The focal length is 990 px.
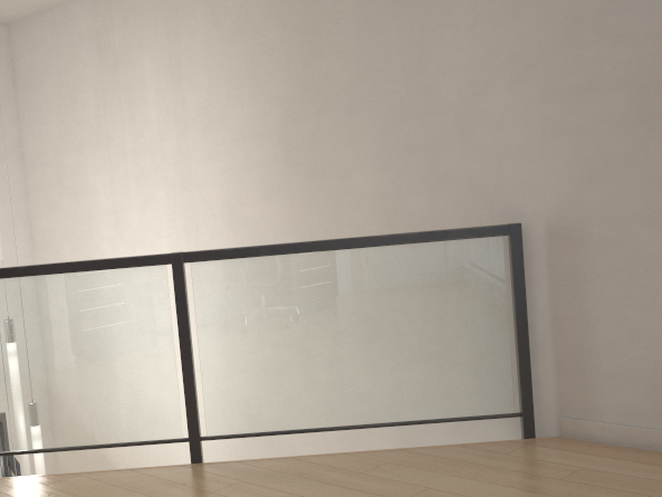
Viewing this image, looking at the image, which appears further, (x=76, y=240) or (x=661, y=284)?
(x=76, y=240)

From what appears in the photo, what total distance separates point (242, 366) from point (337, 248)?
0.71m

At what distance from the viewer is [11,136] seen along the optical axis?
771 centimetres

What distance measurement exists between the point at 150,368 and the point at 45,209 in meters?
3.43

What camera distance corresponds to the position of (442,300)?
4625 millimetres

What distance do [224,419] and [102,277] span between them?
884 mm

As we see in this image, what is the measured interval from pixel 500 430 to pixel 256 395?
122 cm

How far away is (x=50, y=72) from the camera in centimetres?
735

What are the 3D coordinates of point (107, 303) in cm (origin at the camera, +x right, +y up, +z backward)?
(-105, -26, -459)

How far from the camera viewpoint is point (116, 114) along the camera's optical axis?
6.82 meters

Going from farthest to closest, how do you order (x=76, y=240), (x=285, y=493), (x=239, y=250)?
(x=76, y=240) → (x=239, y=250) → (x=285, y=493)

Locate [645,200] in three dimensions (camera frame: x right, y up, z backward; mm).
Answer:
(1312, 200, -4255)

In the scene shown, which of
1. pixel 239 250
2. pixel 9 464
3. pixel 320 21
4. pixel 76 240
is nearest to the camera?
pixel 239 250

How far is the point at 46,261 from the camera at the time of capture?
7707 millimetres

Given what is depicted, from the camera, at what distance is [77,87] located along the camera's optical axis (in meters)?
7.12

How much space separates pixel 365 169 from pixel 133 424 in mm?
1811

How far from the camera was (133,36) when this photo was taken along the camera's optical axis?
6.58 meters

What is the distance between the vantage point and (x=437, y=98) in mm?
4931

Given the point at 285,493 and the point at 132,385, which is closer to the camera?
the point at 285,493

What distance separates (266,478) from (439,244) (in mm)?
1323

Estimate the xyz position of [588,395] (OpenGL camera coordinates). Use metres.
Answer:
(1.16, -0.66, -4.54)

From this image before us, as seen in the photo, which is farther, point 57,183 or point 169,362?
point 57,183

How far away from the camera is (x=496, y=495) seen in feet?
12.8
